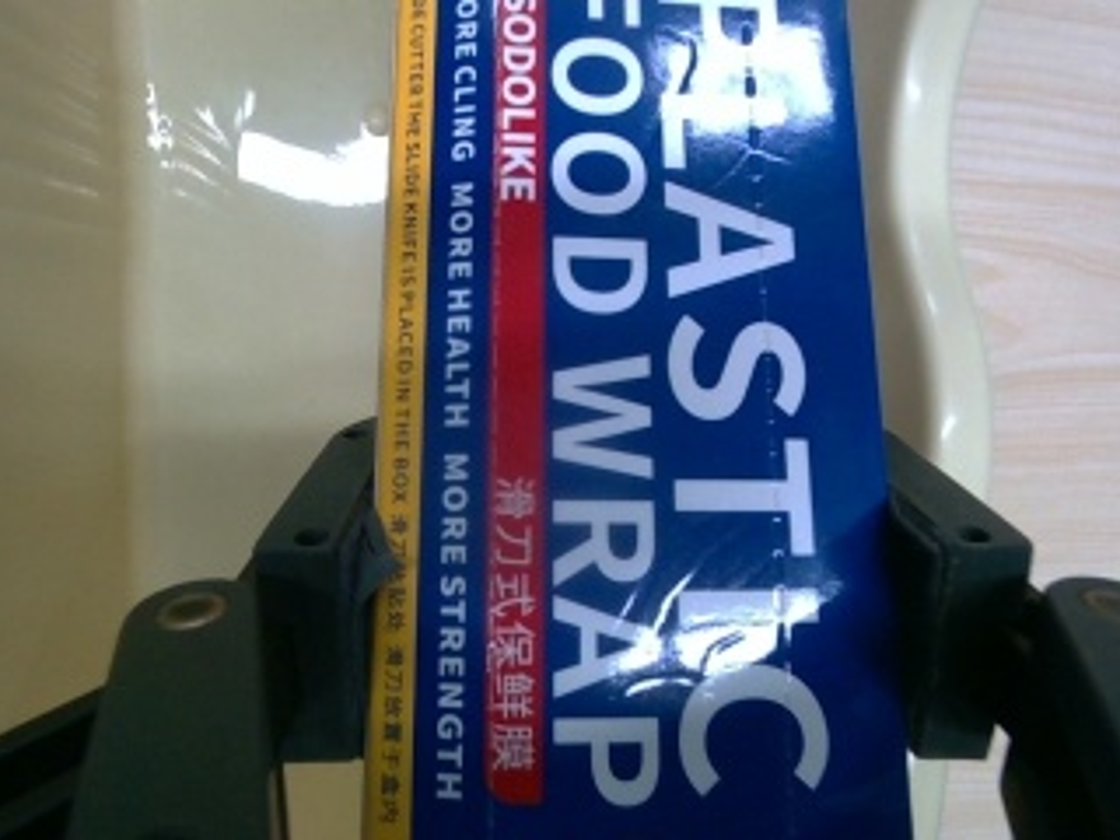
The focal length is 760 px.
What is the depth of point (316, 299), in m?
0.227
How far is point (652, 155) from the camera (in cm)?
8.7
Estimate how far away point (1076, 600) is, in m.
0.068
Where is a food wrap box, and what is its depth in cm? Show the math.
Location: (631, 649)
Opposite edges: (379, 419), (876, 419)
Size in pixels = 876 - 379 = 497 px
Actual size ≈ 5.4 cm
Depth = focal length * actual size / size in pixels = 760 * 5.4 / 497 = 8.3 cm
